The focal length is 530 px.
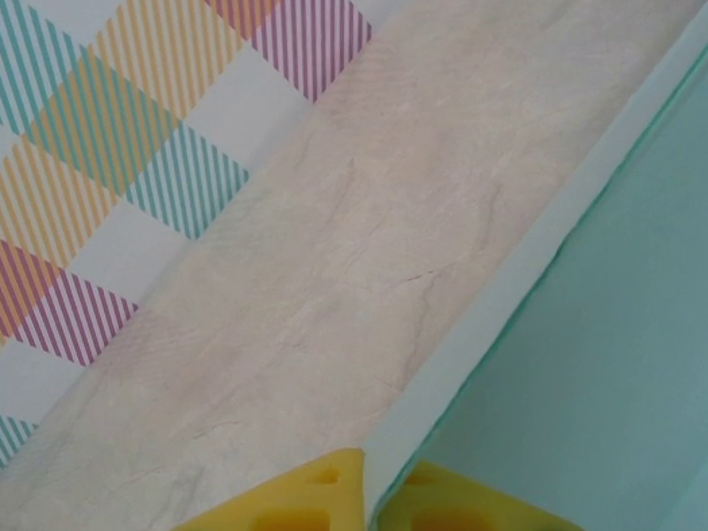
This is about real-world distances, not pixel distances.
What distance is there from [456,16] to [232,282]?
27.0 centimetres

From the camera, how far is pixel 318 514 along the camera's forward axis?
0.069 m

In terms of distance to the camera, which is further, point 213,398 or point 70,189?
point 70,189

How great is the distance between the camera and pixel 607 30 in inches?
11.58

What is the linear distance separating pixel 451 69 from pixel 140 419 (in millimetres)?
359

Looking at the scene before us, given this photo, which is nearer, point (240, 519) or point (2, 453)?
point (240, 519)

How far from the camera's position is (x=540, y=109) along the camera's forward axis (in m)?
0.299

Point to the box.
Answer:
(616, 293)

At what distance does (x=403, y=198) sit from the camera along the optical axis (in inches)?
13.42

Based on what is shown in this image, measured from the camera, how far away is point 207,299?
0.447 m

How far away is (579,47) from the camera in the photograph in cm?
30.2

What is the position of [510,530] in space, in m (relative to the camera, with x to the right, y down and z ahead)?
(0.019, 0.032, 0.063)

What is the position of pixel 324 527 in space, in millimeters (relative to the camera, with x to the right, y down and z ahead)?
(-4, 35, 69)

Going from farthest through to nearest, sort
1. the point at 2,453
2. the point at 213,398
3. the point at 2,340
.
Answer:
the point at 2,453, the point at 2,340, the point at 213,398

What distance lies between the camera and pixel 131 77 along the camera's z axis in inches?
17.03

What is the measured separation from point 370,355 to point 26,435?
0.462 m

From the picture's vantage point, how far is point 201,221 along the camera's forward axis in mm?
516

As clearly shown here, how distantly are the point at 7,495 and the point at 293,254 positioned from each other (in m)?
0.406
